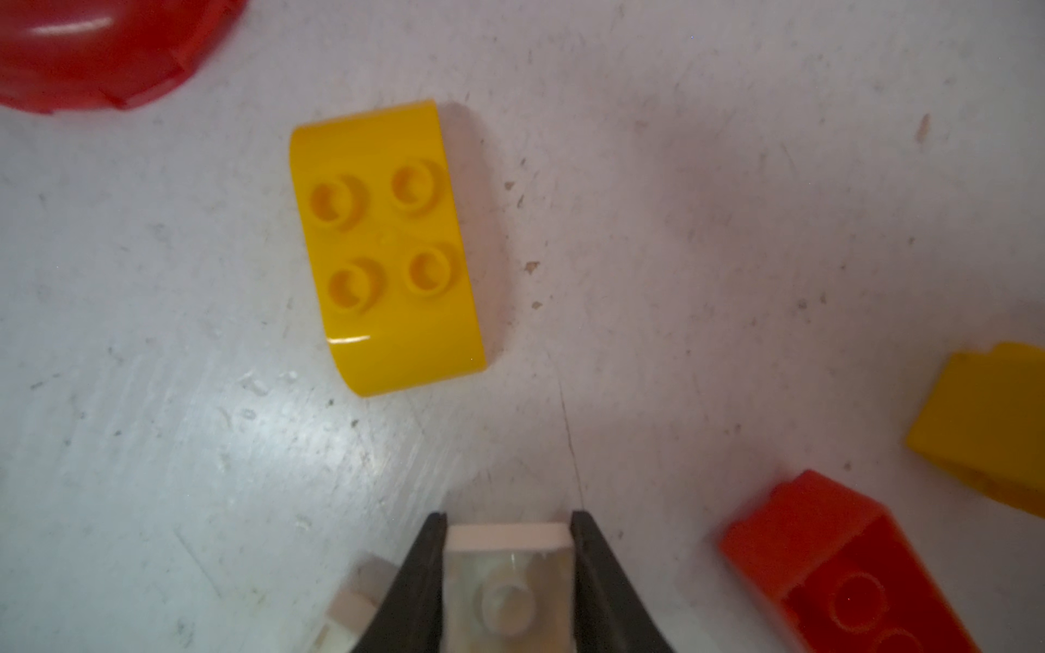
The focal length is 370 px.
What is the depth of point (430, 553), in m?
0.08
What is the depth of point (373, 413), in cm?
9.8
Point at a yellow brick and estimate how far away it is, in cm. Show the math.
Position in the image: (368, 164)
Edges: (311, 265), (460, 236)
Apparent size = sqrt((460 - 311)^2 + (265 - 236)^2) = 152 px
Actual size ≈ 3.1 cm
Distance from the camera = focal length * actual size / apparent size = 370 * 3.1 / 152 = 7.5 cm
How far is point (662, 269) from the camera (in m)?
0.10
